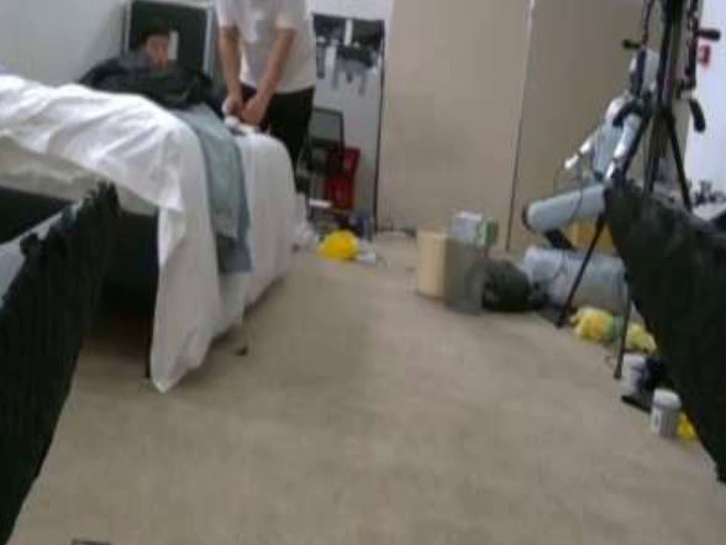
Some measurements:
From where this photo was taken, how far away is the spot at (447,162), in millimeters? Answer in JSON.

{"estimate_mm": 5636}

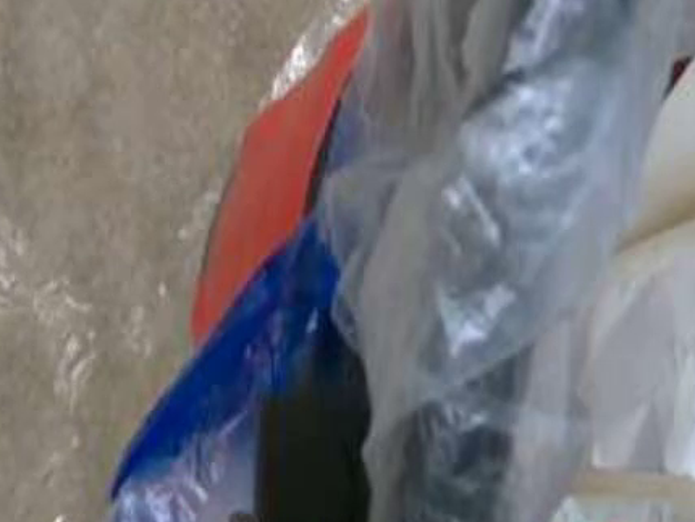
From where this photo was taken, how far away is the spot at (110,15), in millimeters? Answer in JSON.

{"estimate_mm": 485}

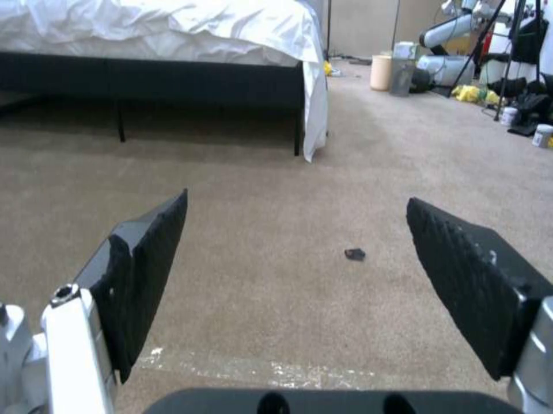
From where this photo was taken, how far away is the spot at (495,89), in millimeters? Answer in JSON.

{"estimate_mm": 2790}

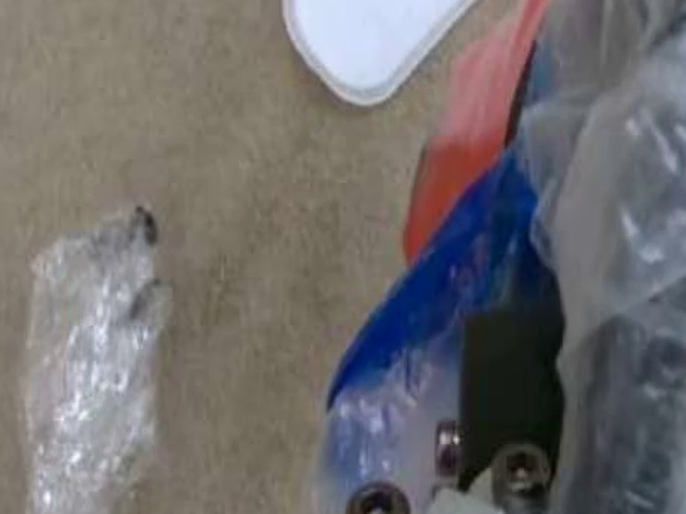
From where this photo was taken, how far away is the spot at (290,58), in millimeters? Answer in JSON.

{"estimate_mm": 445}

